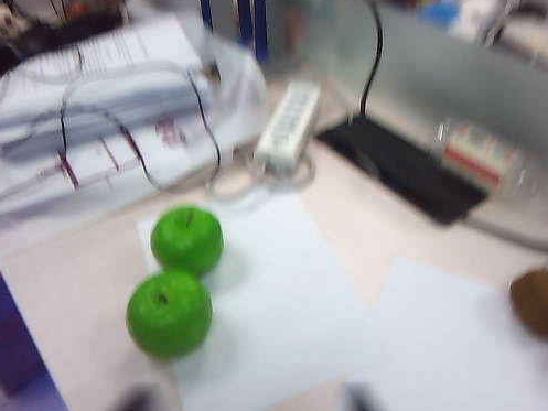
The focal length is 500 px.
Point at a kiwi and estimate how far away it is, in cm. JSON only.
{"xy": [546, 305], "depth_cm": 49.5}
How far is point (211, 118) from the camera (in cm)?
75.1
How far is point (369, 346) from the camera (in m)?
0.512
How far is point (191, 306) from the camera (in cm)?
47.1
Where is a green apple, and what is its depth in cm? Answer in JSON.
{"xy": [168, 315], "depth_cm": 46.0}
